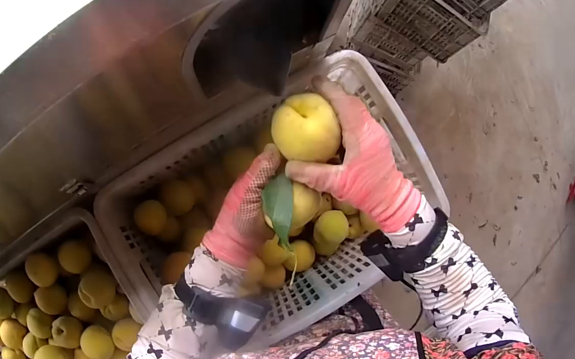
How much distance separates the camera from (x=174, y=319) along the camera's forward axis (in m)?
0.305

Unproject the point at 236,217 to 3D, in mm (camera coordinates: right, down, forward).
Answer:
(-53, 40, 324)

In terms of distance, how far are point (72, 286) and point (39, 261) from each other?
96mm

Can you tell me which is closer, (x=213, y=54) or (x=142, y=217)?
(x=213, y=54)

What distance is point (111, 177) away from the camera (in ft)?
1.408

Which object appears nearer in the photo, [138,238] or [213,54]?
[213,54]

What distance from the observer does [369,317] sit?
1.468ft

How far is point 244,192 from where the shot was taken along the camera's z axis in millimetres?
320

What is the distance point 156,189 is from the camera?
1.944ft

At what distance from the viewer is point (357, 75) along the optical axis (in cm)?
55.5

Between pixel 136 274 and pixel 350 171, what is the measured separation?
1.226ft

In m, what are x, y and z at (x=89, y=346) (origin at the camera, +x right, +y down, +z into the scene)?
(-0.364, 0.330, 0.449)

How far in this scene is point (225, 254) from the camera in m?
0.330

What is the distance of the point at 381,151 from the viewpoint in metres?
0.299

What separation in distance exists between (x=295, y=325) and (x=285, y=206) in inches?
10.35

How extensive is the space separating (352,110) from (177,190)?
445 mm

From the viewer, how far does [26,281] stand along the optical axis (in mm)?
466

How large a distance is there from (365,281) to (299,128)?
0.310m

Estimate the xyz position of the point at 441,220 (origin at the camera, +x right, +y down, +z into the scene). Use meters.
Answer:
(0.180, 0.048, 0.332)

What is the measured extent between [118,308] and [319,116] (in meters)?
0.512
